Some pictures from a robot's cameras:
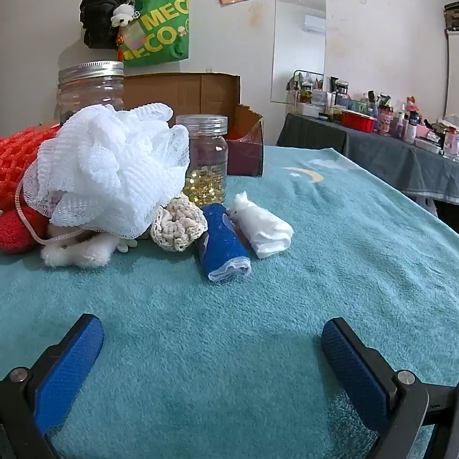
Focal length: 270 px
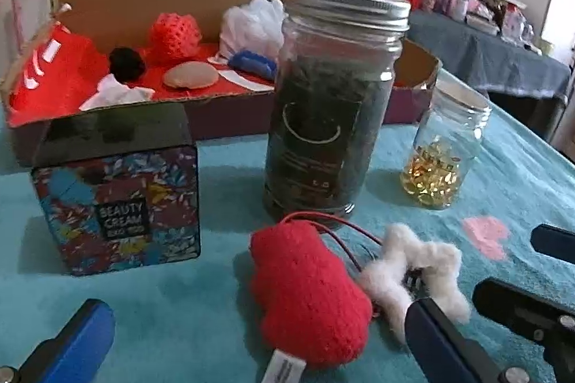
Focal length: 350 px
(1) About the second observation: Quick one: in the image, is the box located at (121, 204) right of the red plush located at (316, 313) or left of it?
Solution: Left.
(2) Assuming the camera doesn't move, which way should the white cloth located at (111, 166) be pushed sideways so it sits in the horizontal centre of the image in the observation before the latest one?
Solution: Right.
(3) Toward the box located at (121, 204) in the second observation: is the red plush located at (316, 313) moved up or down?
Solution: Up.
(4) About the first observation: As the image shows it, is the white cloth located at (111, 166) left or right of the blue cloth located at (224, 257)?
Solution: Left.
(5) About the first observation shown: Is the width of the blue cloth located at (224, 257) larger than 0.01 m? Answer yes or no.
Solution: Yes.
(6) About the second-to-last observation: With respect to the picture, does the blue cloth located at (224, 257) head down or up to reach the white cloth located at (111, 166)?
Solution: Up.
